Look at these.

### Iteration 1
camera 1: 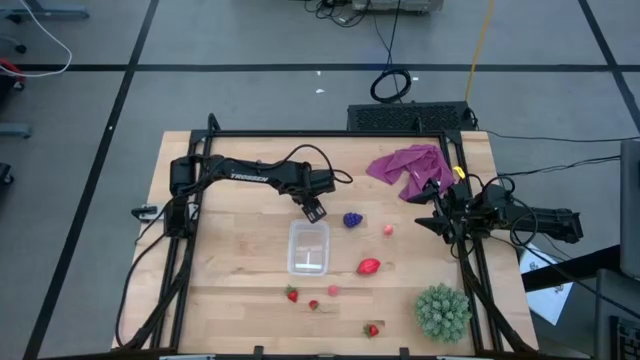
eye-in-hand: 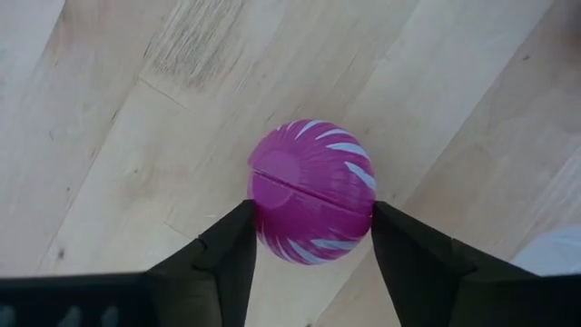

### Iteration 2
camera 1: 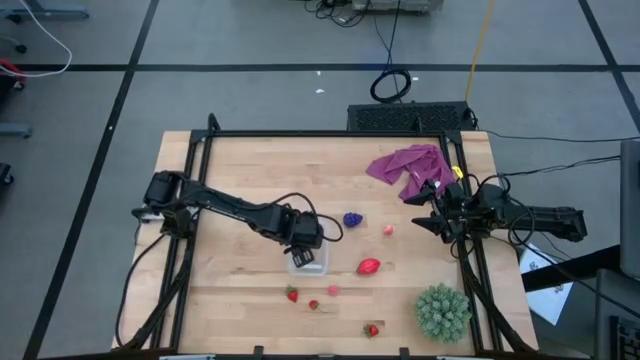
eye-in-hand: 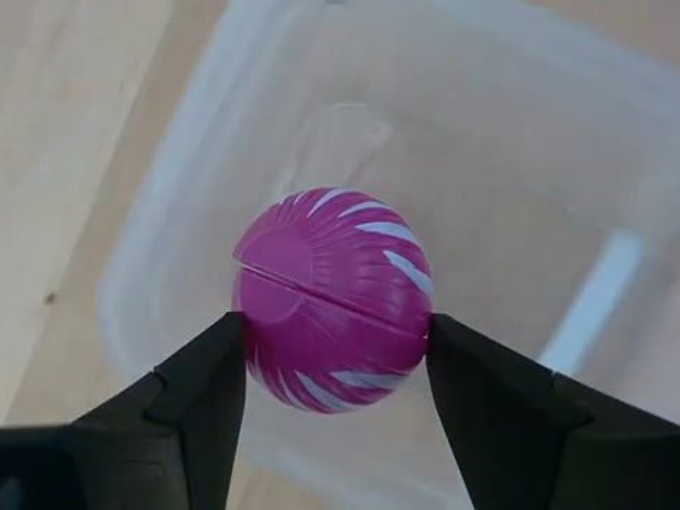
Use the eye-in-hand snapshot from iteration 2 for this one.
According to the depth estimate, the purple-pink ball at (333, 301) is 10 cm from the camera.
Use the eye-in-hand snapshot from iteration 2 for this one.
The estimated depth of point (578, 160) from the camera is 16 cm.
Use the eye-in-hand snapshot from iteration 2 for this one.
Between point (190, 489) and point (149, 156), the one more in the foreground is point (190, 489).
